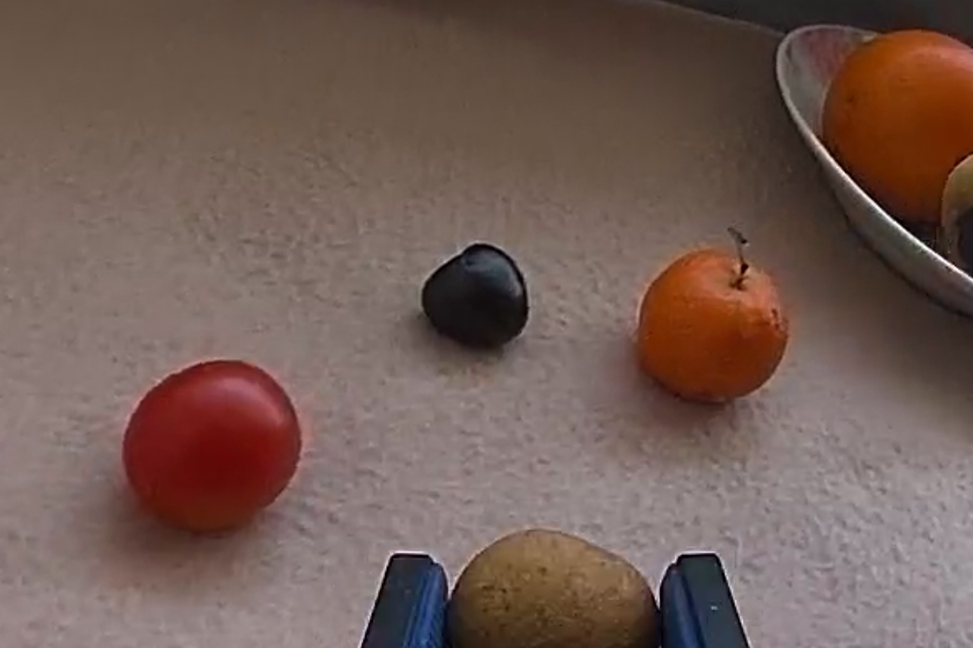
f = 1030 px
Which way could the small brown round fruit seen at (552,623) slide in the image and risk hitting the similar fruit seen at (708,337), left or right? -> right
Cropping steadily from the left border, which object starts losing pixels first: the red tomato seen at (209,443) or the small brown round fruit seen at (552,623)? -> the red tomato
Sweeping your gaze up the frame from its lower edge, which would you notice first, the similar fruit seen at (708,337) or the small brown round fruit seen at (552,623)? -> the small brown round fruit
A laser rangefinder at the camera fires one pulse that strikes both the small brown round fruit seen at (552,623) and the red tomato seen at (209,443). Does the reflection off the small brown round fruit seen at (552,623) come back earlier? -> yes
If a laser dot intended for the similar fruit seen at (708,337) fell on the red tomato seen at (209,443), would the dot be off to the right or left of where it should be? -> left
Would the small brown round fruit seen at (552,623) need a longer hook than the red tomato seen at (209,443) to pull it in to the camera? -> no
